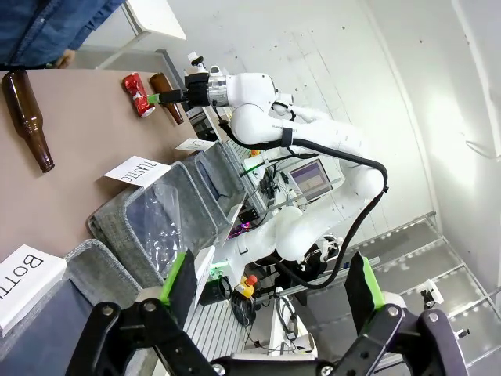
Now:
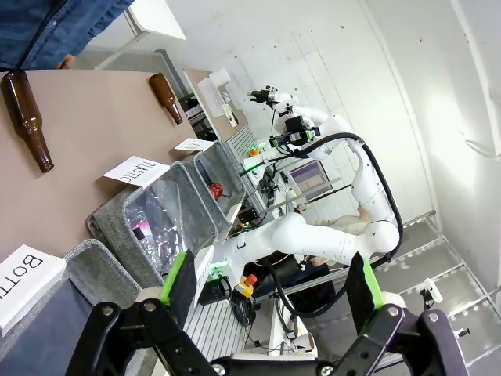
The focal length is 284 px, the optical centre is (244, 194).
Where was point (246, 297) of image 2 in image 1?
[246, 297]
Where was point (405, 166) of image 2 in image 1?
[405, 167]
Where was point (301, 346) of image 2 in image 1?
[301, 347]
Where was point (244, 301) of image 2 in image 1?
[244, 301]
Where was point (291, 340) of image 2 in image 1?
[291, 340]
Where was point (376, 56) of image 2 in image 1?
[376, 56]
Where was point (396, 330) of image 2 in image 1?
on the gripper
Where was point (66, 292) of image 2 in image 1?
[66, 292]
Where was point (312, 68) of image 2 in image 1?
[313, 68]
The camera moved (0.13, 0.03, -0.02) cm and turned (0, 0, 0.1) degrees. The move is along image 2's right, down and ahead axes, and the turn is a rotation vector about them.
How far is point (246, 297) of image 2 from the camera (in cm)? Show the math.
Match in image 1: (246, 297)
Lens distortion: small
Without the rotation = (246, 297) rotated by (0, 0, -0.1) degrees = (246, 297)
Disparity in x = 246 - 246 = 0 px, too small to triangulate
Depth by eye ≈ 106.4 cm
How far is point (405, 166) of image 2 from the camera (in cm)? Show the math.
Match in image 1: (405, 167)
Lens distortion: too large to triangulate
Depth by eye ≈ 283.3 cm
